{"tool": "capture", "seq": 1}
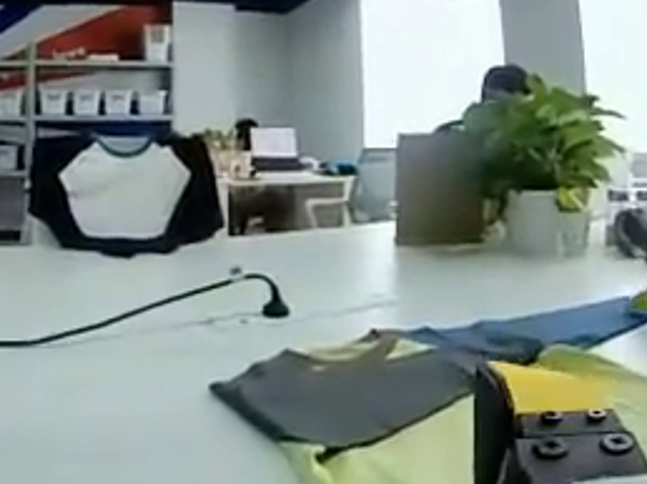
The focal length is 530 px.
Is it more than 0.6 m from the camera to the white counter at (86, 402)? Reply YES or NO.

NO

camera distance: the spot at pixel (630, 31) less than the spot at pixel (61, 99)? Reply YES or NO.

YES

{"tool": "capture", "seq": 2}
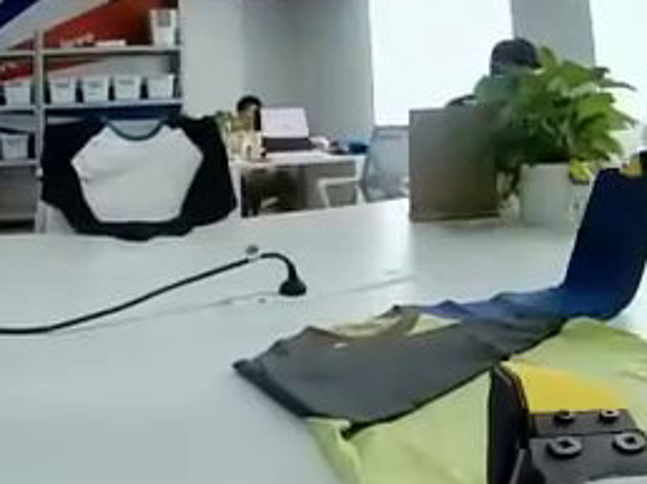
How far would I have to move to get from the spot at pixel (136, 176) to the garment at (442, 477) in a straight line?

1.09 m

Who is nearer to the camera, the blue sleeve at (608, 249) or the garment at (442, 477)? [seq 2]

the garment

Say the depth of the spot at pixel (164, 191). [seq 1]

1.26 m

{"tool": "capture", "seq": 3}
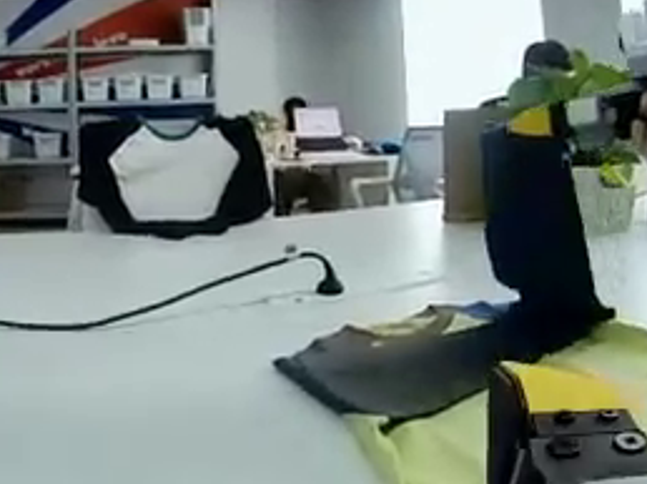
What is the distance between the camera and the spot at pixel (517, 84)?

1.09 m

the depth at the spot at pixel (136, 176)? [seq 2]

1.21 m

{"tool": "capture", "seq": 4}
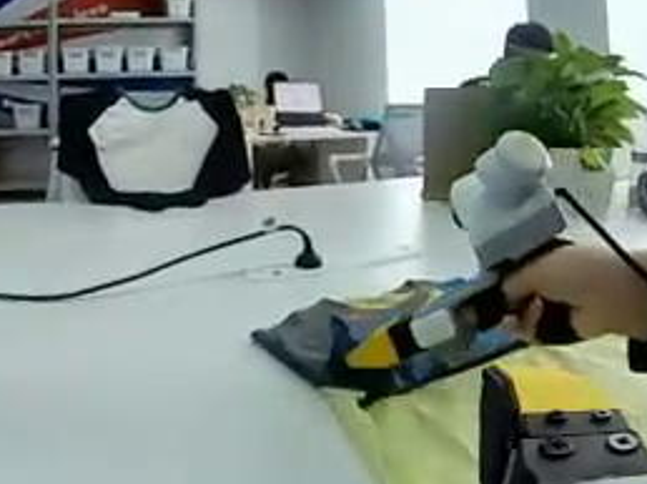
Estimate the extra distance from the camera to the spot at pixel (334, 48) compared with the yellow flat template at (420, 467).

4.97 m

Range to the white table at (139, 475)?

0.30 m

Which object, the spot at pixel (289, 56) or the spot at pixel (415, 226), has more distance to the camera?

the spot at pixel (289, 56)

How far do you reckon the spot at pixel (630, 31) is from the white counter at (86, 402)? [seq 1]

2.87 m

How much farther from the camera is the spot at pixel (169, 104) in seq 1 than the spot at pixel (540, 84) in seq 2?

4.09 m

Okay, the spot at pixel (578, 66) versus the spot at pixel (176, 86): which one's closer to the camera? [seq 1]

the spot at pixel (578, 66)

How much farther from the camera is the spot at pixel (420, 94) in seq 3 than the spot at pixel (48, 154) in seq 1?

3.30 m

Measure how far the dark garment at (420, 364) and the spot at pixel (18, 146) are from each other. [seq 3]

5.12 m

